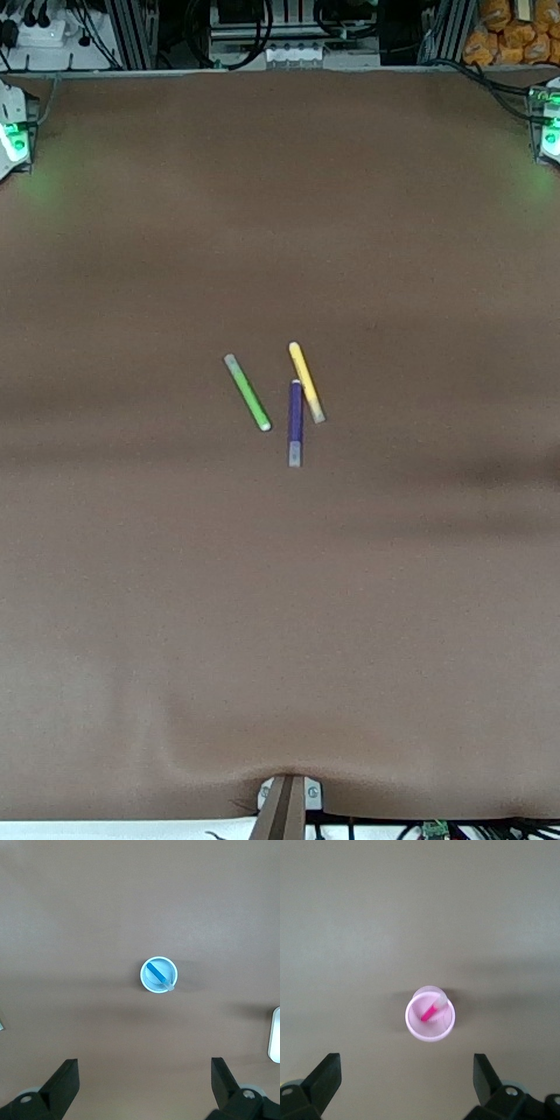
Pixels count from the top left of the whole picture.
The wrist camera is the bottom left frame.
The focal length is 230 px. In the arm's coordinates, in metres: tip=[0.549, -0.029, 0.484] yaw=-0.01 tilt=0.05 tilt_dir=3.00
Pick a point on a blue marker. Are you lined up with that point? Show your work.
Blue marker: at (159, 974)
Where the gripper would land: (162, 986)
Error right in the picture ≈ -0.007 m
Error up in the picture ≈ 0.029 m
Picture right, in the arm's axes = (cos(yaw), sin(yaw)) = (cos(-0.01), sin(-0.01)) = (1.000, -0.010)
Picture up, in the arm's axes = (-sin(yaw), cos(yaw)) = (0.010, 1.000)
Move = error right × picture right + error up × picture up = -0.007 × (1.000, -0.010) + 0.029 × (0.010, 1.000) = (-0.007, 0.029) m
Target = tip + move = (0.549, -0.029) + (-0.007, 0.029) = (0.542, 0.000) m
Distance to move = √((-0.007)² + 0.029²) = 0.030 m
Lined up (within 0.02 m)? 0.030 ≥ 0.02, so no
